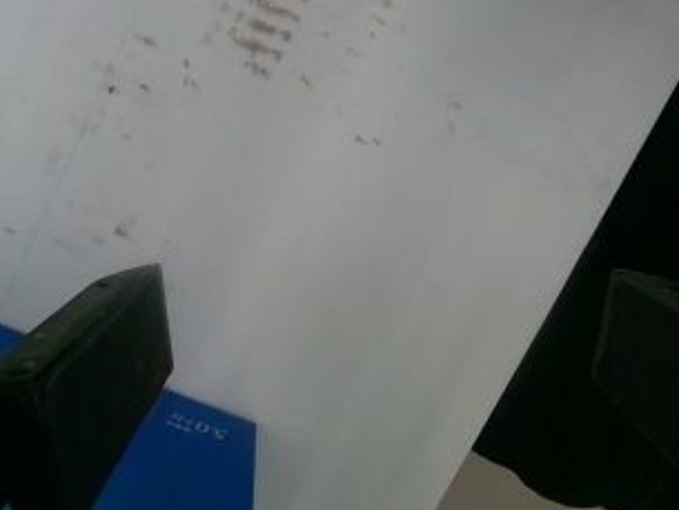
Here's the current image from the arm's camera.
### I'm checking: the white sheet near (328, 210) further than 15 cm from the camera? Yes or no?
yes

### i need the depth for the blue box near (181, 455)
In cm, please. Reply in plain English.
Close to 23.3 cm.

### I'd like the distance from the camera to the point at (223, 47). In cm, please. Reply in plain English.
Depth: 26.0 cm.

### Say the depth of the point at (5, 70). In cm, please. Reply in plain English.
Looks like 23.8 cm.

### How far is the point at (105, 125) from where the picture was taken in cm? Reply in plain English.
It's 25.1 cm away.

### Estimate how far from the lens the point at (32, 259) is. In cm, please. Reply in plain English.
Around 25.2 cm.

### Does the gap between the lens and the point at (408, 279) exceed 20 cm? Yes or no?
yes

